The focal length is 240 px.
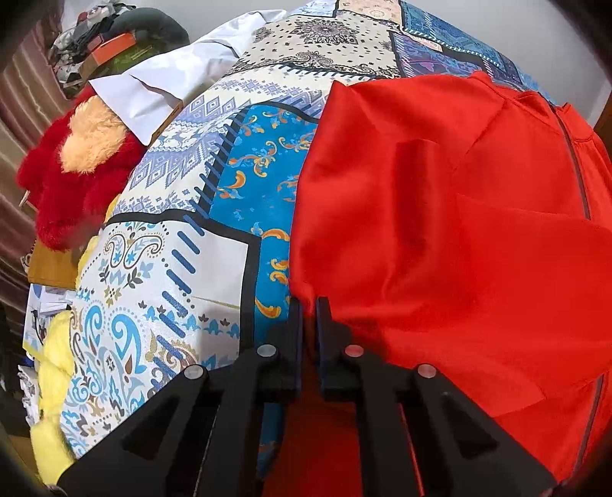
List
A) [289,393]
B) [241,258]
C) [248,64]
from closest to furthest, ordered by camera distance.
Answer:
[289,393] → [241,258] → [248,64]

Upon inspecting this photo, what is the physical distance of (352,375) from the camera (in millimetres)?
70

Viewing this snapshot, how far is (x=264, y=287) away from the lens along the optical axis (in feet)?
0.378

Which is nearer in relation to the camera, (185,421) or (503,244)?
(185,421)

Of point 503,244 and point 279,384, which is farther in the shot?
point 503,244

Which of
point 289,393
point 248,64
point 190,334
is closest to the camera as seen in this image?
point 289,393

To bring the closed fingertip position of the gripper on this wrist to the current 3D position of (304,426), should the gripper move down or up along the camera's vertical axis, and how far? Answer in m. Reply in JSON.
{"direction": "down", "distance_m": 0.055}

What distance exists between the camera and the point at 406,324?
0.372 ft

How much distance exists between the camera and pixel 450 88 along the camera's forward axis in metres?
0.152

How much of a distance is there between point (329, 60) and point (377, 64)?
0.202ft

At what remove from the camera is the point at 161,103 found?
222 millimetres

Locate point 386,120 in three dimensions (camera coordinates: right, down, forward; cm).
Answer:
(6.3, -10.0, 15.9)

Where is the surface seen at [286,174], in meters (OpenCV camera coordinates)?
(-0.014, -0.049, 0.154)

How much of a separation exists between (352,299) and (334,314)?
0.012 meters

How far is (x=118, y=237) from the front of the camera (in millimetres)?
101

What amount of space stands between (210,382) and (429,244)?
0.433ft

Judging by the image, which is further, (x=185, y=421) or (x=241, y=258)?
(x=241, y=258)

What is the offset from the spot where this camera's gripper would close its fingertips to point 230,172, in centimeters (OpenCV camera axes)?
(-4.7, -8.0, 0.5)

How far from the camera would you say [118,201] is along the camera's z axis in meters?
0.120

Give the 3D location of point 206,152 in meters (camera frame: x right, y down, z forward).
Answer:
(-0.065, -0.061, 0.134)

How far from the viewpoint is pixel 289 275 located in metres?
0.119

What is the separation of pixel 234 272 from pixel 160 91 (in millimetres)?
292

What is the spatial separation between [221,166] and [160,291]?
0.274ft

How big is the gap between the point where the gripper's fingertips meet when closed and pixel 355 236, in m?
0.049

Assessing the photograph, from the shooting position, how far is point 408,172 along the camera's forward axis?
0.147 meters

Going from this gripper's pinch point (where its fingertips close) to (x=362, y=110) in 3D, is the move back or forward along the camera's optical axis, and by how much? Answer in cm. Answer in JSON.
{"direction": "forward", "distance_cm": 2.7}

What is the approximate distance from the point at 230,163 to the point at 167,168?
48 mm
